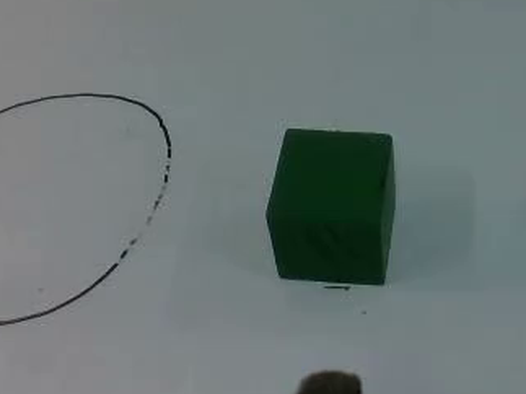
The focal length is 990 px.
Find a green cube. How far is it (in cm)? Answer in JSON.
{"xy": [331, 202], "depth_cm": 41.3}
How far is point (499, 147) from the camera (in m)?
0.495
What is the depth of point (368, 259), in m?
0.429
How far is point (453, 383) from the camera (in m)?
0.411
